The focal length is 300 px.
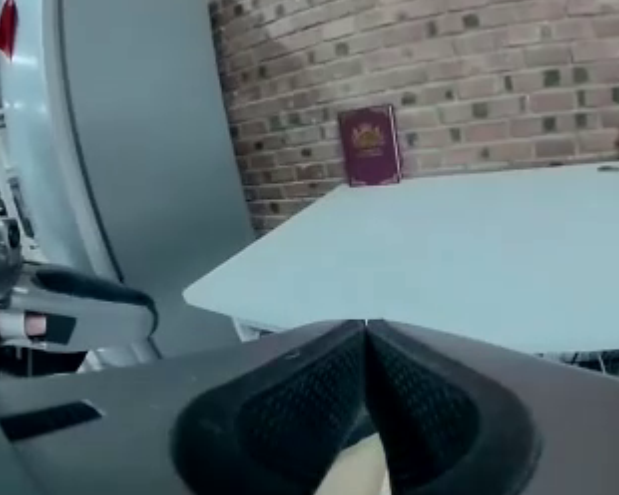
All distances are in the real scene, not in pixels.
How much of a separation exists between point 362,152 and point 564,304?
649 millimetres

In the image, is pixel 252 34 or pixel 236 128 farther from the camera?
pixel 236 128

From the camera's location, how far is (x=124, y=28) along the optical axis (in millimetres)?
598

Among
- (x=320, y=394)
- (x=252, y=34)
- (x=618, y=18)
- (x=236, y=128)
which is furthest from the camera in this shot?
(x=236, y=128)

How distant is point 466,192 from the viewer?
59.9 centimetres

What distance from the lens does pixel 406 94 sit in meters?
0.701

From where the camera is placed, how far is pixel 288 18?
0.757 m

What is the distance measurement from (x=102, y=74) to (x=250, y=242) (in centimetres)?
69.1

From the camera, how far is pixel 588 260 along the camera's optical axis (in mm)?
277

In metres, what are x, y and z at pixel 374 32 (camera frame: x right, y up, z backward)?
(0.157, 0.568, -0.662)

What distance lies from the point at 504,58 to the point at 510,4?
0.140 m

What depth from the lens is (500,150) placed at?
649 millimetres

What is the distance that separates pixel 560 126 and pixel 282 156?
2.751 feet

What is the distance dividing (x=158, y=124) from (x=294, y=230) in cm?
48.0

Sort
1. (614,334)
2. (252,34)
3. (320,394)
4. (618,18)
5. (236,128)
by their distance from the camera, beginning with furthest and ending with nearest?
(236,128)
(252,34)
(618,18)
(614,334)
(320,394)

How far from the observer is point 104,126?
2.040 feet

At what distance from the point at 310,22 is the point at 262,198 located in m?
0.626

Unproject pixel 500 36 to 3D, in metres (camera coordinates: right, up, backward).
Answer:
(0.450, 0.495, -0.516)

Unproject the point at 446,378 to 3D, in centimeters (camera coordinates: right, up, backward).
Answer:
(3.4, -3.5, -7.4)

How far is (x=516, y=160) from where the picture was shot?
0.639 m

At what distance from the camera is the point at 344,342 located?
0.339 ft

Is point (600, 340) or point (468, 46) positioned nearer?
point (600, 340)
